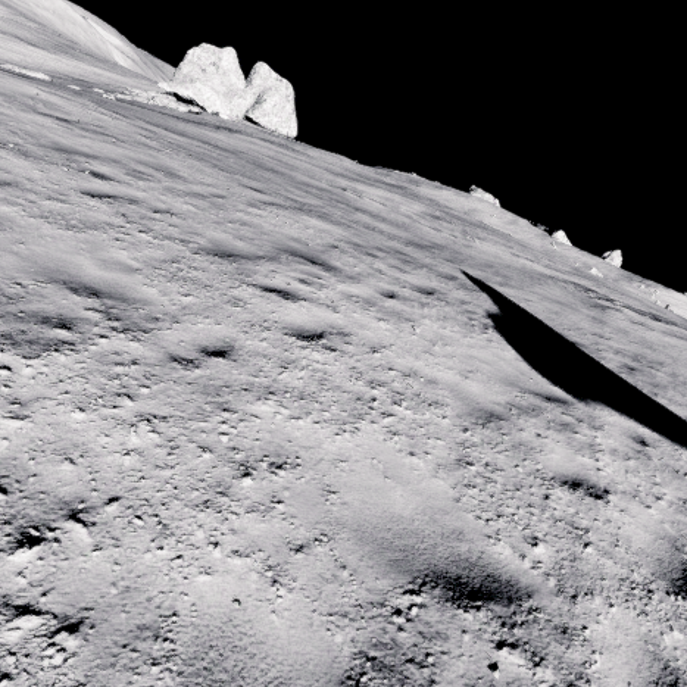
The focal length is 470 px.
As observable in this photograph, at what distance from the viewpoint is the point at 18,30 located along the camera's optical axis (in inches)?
1869

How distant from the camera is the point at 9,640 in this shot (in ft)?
6.35

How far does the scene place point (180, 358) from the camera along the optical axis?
162 inches

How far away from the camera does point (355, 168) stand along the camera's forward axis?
38.3 metres

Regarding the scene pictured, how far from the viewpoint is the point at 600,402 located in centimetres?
753

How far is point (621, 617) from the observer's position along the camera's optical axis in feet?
11.8

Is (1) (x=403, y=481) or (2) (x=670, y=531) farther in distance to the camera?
(2) (x=670, y=531)

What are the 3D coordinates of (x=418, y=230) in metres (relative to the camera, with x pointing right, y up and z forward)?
(2.49, 3.87, 16.19)

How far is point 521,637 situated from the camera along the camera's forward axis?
3062mm

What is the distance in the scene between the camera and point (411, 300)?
8.27 meters

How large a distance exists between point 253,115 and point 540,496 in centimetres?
5321

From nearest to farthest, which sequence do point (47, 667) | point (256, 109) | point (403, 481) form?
point (47, 667) → point (403, 481) → point (256, 109)

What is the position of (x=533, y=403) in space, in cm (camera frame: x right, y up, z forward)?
(247, -79, 642)

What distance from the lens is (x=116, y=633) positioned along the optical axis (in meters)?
2.13

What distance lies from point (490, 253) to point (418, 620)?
16.5 m

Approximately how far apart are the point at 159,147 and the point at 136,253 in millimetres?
6863

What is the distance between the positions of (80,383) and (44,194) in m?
4.07

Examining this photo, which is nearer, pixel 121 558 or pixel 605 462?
pixel 121 558

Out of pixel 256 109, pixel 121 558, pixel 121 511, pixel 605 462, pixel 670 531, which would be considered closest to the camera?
pixel 121 558

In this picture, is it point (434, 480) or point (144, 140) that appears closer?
point (434, 480)

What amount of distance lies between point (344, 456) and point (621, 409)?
5.67 meters

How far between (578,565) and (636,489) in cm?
207

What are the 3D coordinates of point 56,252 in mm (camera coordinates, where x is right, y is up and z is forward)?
(-3099, 985, 4841)
